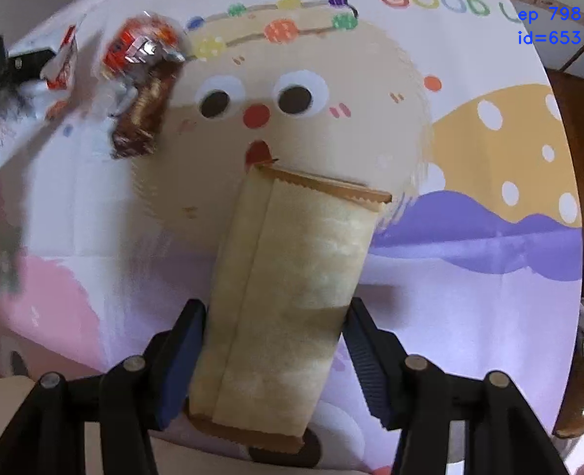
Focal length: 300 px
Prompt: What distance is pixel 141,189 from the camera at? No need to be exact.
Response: 18 centimetres.

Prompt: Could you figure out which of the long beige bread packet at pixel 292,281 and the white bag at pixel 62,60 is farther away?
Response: The white bag.

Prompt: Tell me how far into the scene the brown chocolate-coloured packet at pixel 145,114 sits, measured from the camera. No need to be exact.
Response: 17 centimetres.

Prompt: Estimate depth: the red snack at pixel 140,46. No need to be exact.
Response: 16 centimetres.

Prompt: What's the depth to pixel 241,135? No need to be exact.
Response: 17 centimetres.

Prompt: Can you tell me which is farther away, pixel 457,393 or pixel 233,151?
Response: Pixel 233,151.

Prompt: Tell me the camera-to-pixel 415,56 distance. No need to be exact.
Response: 16 centimetres.

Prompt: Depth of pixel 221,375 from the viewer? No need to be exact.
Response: 11 centimetres.

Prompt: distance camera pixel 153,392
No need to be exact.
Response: 7 centimetres.

